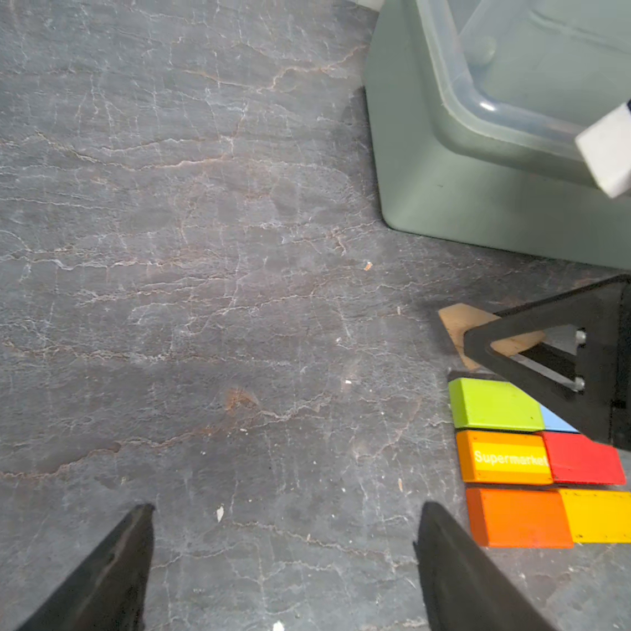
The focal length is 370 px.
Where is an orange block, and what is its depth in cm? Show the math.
Pixel: (518, 518)
Edge pixels: (470, 517), (567, 518)
Apparent size = sqrt((567 - 470)**2 + (518 - 517)**2) = 97 px
Actual size ~ 6.2 cm
Depth = focal length * actual size / apparent size = 370 * 6.2 / 97 = 23.6 cm
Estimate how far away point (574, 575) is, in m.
0.234
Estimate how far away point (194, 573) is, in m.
0.189
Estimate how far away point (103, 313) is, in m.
0.227
